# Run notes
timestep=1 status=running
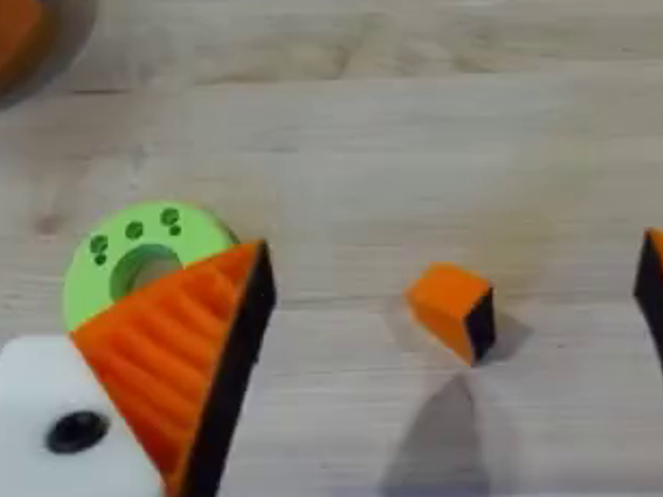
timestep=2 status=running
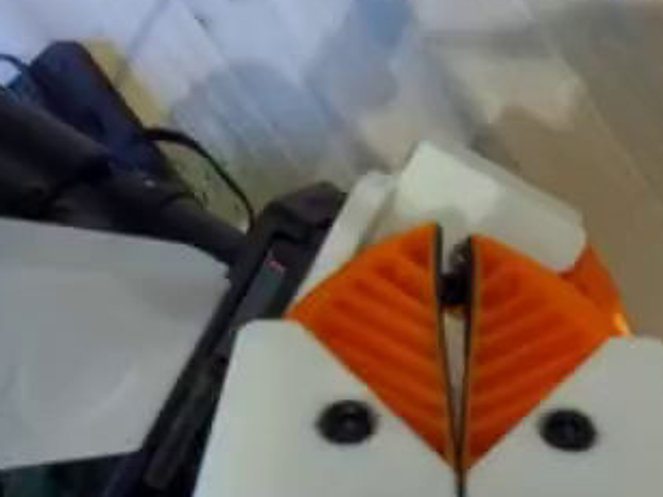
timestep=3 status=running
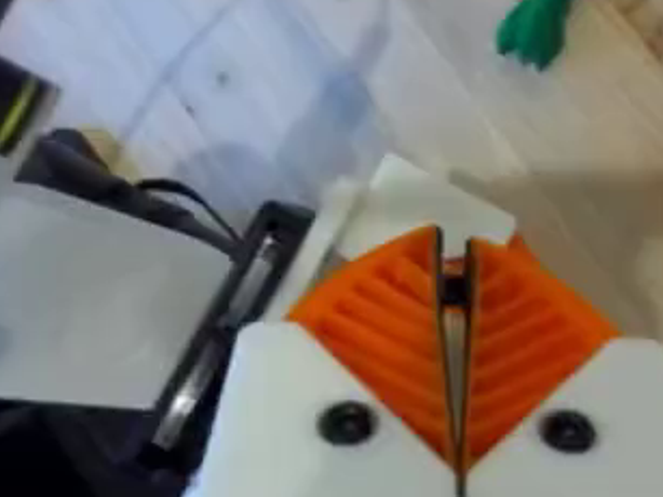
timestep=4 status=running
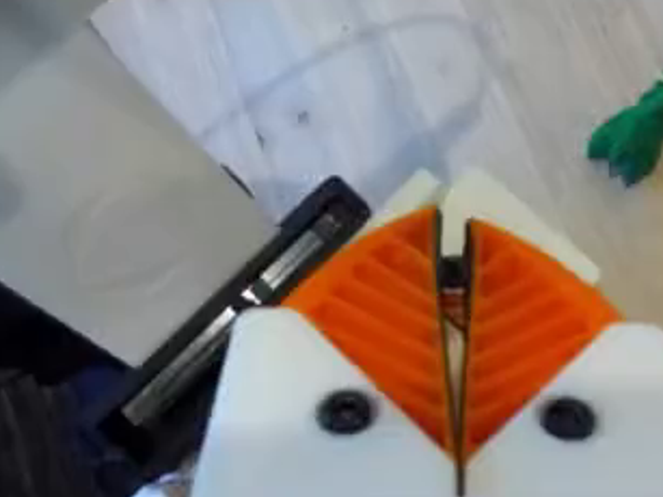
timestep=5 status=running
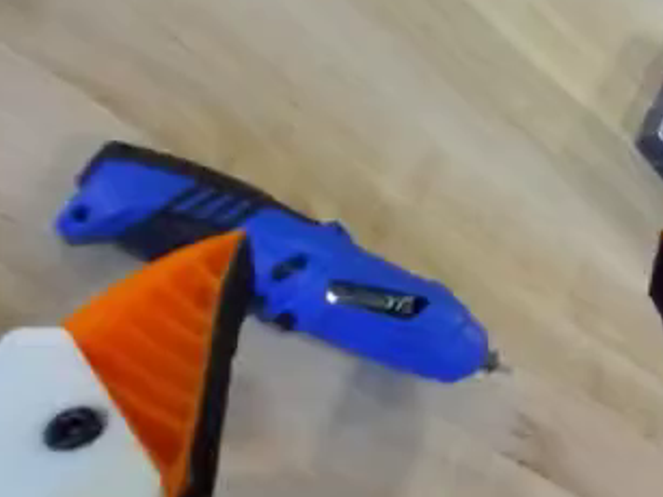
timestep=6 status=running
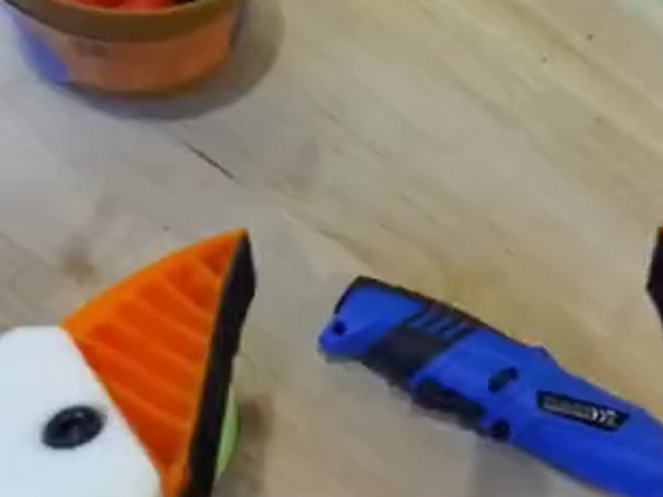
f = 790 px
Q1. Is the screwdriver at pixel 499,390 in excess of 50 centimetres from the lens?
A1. no

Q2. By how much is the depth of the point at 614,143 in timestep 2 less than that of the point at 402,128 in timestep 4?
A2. 7.9 centimetres

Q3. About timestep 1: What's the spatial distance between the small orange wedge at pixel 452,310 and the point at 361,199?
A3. 13.2 centimetres

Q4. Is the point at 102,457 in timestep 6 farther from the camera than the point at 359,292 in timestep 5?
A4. no

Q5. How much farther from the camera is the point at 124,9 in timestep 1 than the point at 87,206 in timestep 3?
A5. 27.1 centimetres

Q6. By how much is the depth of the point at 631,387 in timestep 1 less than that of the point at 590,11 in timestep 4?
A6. 5.7 centimetres

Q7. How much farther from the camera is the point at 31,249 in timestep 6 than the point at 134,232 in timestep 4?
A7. 18.9 centimetres

